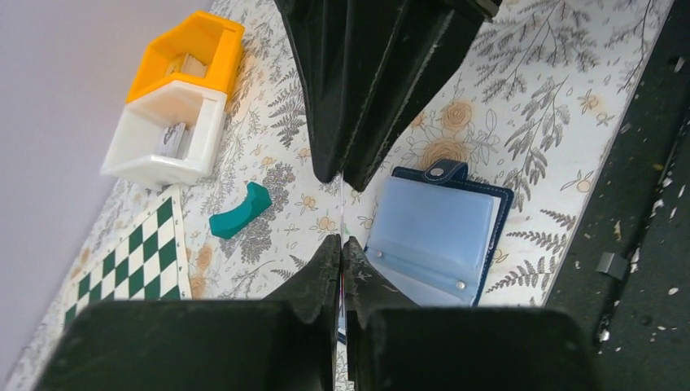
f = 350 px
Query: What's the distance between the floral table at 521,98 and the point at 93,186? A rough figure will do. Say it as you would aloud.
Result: Seven hundred millimetres.
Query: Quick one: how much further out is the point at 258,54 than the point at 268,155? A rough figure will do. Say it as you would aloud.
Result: Ninety-five millimetres.
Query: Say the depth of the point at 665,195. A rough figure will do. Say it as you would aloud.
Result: Two hundred eight millimetres.
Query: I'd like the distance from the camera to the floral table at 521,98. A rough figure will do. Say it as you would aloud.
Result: Two hundred seventy-seven millimetres.
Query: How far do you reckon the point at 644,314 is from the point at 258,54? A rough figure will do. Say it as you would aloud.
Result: Five hundred twenty-seven millimetres.
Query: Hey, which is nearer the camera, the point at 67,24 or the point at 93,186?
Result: The point at 67,24.
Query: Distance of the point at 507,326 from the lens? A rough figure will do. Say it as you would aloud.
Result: Thirty-three millimetres.
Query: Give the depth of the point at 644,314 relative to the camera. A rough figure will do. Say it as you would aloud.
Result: One hundred ninety-six millimetres.
